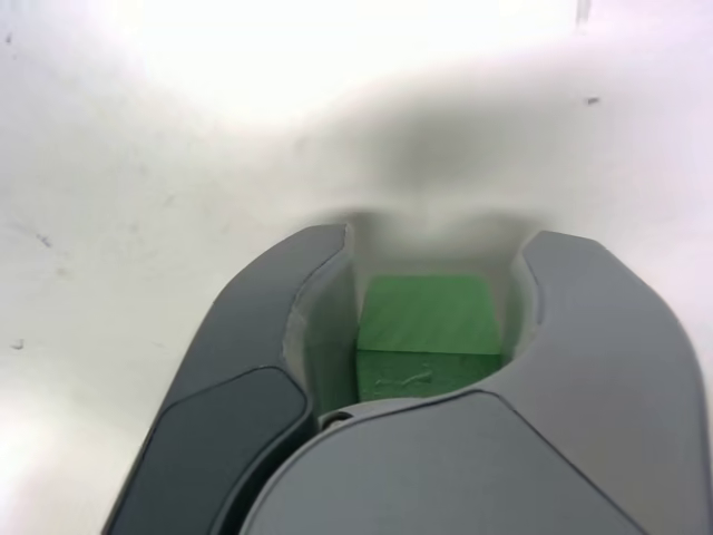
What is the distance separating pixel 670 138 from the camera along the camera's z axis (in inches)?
6.06

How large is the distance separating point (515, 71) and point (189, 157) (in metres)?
0.12

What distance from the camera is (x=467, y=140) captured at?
15.8 cm

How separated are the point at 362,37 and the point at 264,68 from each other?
3.5 cm

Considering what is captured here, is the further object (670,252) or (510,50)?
(670,252)

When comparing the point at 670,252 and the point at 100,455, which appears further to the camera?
the point at 100,455

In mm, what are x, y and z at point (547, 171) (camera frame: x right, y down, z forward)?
(73, -36, 162)

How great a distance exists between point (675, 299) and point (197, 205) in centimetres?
21.0

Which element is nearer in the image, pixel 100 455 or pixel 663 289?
pixel 663 289

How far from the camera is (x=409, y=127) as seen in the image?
0.515ft

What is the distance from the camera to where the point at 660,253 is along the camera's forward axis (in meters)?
0.18

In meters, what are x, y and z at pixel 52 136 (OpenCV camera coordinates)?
(-0.116, -0.051, 0.167)

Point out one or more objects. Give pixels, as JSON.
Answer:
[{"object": "green cube", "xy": [428, 336]}]

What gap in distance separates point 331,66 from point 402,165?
1.70 inches

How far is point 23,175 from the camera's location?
17.6 centimetres

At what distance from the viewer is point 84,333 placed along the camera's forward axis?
0.22 m

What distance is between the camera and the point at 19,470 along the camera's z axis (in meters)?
0.29

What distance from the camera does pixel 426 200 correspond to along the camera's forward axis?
0.563 ft
